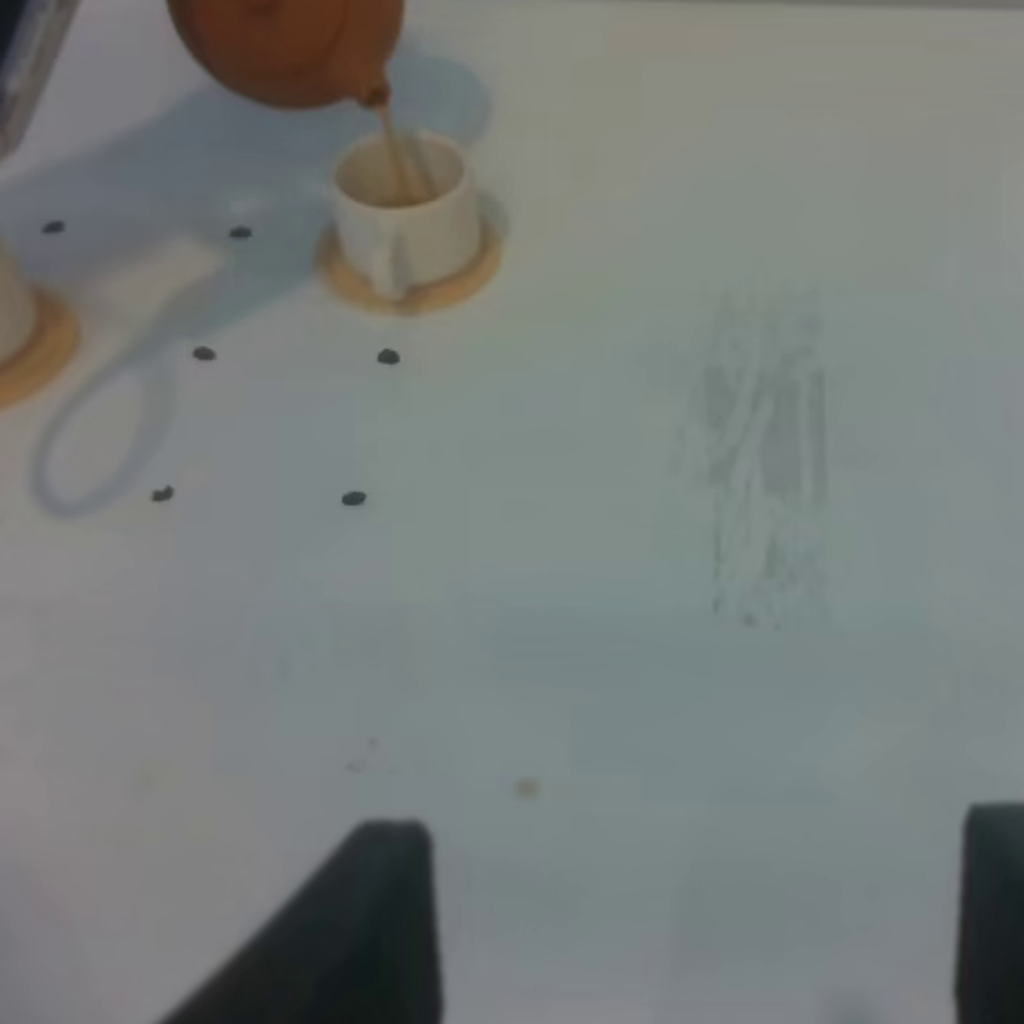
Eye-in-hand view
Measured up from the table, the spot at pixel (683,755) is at 0 millimetres.
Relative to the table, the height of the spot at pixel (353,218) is 38 millimetres.
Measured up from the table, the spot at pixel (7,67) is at 158 millimetres.
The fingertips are 236 millimetres off the table.
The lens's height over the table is 346 millimetres.
